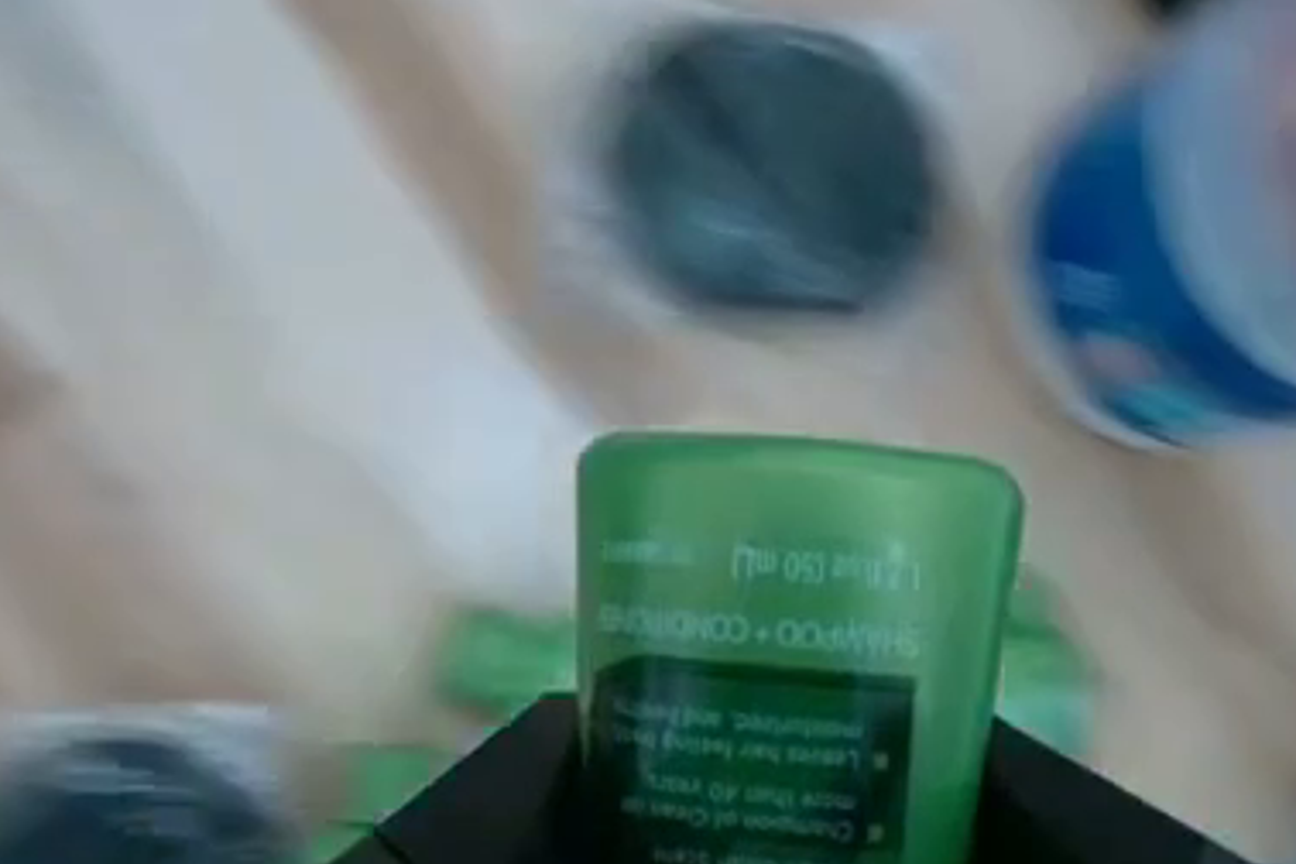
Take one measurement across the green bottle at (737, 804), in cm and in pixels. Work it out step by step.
Physical size ≈ 3.0 cm
Edge pixels: (583, 796), (973, 817)
Apparent size = sqrt((973 - 583)^2 + (817 - 796)^2) = 391 px
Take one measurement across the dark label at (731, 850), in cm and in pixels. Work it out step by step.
Physical size ≈ 2.2 cm
Edge pixels: (599, 841), (896, 862)
Apparent size = sqrt((896 - 599)^2 + (862 - 841)^2) = 298 px
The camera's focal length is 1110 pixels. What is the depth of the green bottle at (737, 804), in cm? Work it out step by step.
Depth = focal length * physical size / apparent size = 1110 * 3.0 / 391 = 8.5 cm
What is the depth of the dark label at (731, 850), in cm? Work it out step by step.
Depth = focal length * physical size / apparent size = 1110 * 2.2 / 298 = 8.2 cm
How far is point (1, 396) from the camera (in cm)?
24.1
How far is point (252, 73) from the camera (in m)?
0.263
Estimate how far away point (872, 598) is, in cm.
8.1
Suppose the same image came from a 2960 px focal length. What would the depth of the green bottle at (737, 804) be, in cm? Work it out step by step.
Depth = focal length * physical size / apparent size = 2960 * 3.0 / 391 = 22.7 cm
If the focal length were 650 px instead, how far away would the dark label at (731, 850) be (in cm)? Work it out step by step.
Depth = focal length * physical size / apparent size = 650 * 2.2 / 298 = 4.8 cm
